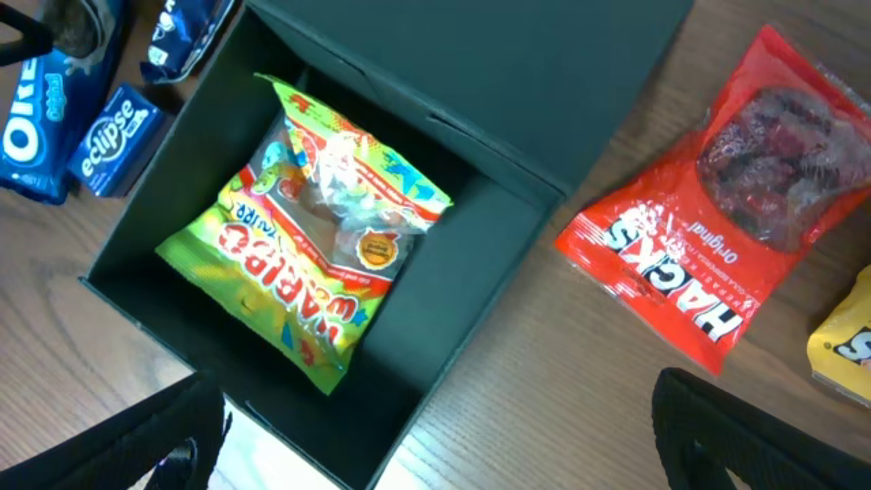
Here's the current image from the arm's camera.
How far to the side of the end effector does the yellow packet at (847, 342) lie?
=> 223 millimetres to the right
tcp to the yellow packet at (847, 342) along the approach axis, how far
=> 122 millimetres
